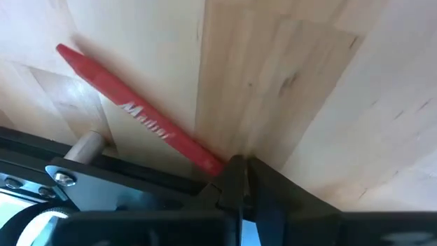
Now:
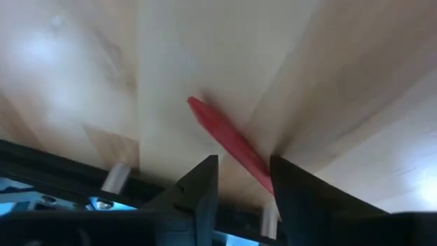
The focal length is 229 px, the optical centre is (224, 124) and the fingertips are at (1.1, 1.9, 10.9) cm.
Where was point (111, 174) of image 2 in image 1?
[80, 142]
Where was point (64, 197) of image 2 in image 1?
[29, 177]
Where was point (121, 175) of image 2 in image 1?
[91, 144]
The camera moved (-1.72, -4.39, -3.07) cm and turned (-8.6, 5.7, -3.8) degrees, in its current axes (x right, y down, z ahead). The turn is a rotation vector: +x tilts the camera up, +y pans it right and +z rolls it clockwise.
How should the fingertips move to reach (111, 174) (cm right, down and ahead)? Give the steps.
In image 1: (80, 142)
Lens distortion: small
Corrected for the turn = (80, 142) rotated by (8.6, -5.7, 3.8) degrees = (46, 96)
Disparity in y = 96 - 174 = -78 px
Pixels from centre = 96 - 124 = -28 px
Depth = (focal length * move down - pixels from centre * move ahead) / disparity = (229 * (-4.39) - (-28) * (-3.07)) / (-78) = (-1005.31 - 85.96) / (-78) = -1091.27 / (-78) = 14.0 cm
Right of the camera = (x - centre x) * depth / focal length = (111 - 224) * 14.0 / 229 = -6.9 cm
Down from the camera = (y - centre y) * depth / focal length = (174 - 124) * 14.0 / 229 = 3.1 cm
Offset = (right, down, depth) - fingertips = (-6.9, 3.1, 14.0) - (1.1, 1.9, 10.9) = (-8.0, 1.2, 3.1) cm
Between the fingers? no
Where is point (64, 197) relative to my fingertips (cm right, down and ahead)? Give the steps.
In image 1: (29, 177)
Lens distortion: small
Corrected for the turn = (29, 177) rotated by (8.6, -5.7, 3.8) degrees = (-12, 130)
Disparity in x = -12 - 64 = -76 px
Pixels from centre = -12 - 224 = -236 px
Depth = (focal length * move right - pixels from centre * move ahead) / disparity = (229 * (-1.72) - (-236) * (-3.07)) / (-76) = (-393.88 - 724.52) / (-76) = -1118.4 / (-76) = 14.7 cm
Right of the camera = (x - centre x) * depth / focal length = (64 - 224) * 14.7 / 229 = -10.3 cm
Down from the camera = (y - centre y) * depth / focal length = (197 - 124) * 14.7 / 229 = 4.7 cm
Offset = (right, down, depth) - fingertips = (-10.3, 4.7, 14.7) - (1.1, 1.9, 10.9) = (-11.4, 2.8, 3.8) cm
Between the fingers? no
